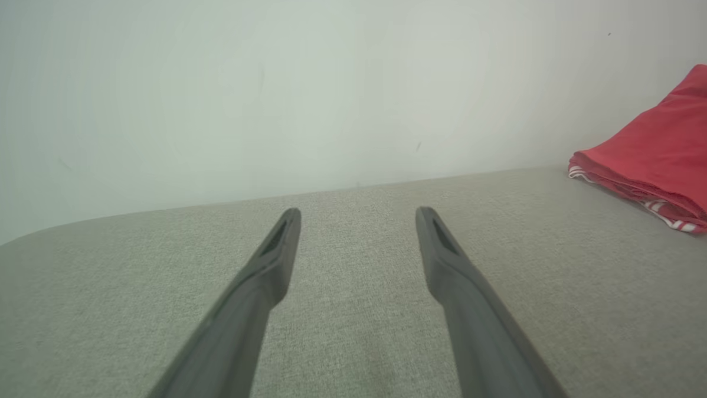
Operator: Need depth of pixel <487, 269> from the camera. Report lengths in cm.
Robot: 22.4 centimeters
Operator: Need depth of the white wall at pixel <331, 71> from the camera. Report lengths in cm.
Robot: 46.8 centimeters
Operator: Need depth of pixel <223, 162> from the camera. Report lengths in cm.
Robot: 49.1 centimeters
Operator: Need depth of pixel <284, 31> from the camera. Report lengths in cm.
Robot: 43.0 centimeters
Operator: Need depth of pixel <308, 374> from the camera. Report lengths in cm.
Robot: 15.7 centimeters
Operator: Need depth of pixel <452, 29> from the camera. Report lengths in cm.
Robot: 47.8 centimeters
